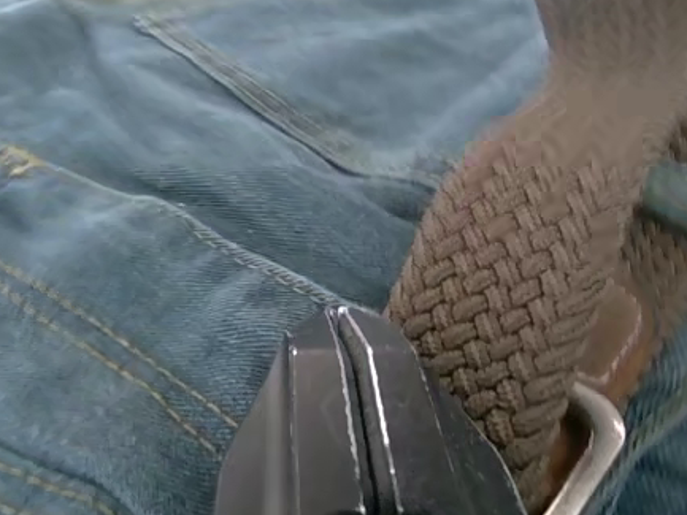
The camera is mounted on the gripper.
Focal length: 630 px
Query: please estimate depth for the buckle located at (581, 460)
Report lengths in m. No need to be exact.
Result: 0.09
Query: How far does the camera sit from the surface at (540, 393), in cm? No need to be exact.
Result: 8
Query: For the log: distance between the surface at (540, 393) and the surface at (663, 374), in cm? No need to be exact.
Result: 4
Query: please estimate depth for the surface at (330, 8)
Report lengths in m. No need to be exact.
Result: 0.27
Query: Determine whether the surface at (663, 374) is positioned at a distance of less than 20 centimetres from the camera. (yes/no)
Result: Yes
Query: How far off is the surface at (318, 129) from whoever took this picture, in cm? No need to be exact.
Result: 19
